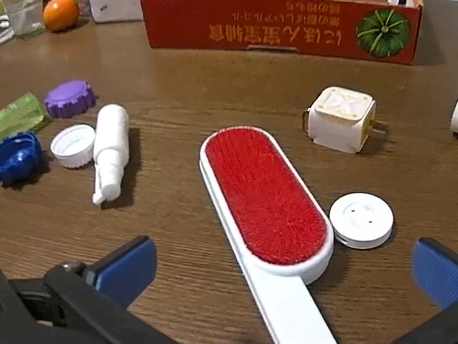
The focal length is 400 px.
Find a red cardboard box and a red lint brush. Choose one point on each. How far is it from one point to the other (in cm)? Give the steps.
Red cardboard box: pixel (342, 8), depth ~ 40.3 cm
Red lint brush: pixel (277, 229), depth ~ 21.5 cm
Gap across the image ~ 20.4 cm
Depth gap = 40.3 - 21.5 = 18.8 cm
Total distance = sqrt(gap across the image**2 + depth gap**2) = sqrt(20.4**2 + 18.8**2) = 27.7 cm
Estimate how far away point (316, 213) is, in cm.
22.5
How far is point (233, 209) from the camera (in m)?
0.23
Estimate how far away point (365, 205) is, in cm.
25.2
